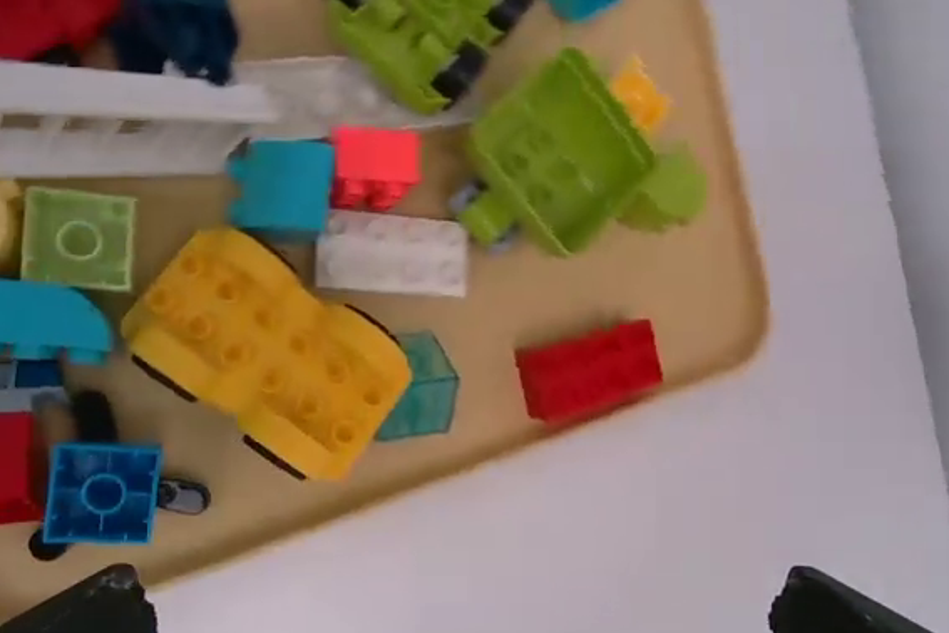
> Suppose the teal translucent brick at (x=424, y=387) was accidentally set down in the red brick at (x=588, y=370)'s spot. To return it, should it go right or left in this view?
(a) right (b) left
b
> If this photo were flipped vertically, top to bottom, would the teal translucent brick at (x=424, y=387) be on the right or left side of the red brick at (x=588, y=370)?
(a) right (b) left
b
